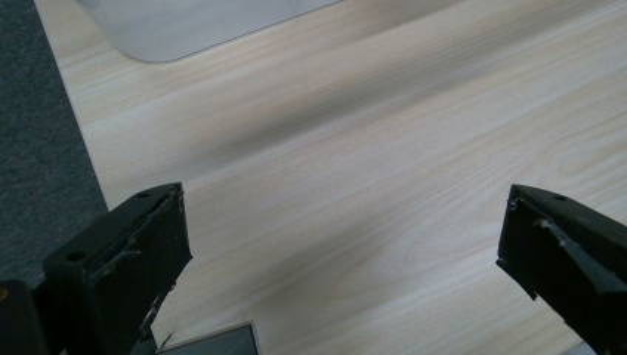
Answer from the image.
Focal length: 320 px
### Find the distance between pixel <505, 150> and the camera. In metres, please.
approximately 0.166 m

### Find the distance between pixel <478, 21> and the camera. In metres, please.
approximately 0.180 m

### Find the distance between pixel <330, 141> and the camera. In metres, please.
approximately 0.159 m

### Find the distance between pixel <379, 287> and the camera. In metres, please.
approximately 0.147 m

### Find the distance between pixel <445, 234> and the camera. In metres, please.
approximately 0.154 m

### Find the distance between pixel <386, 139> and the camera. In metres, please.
approximately 0.162 m

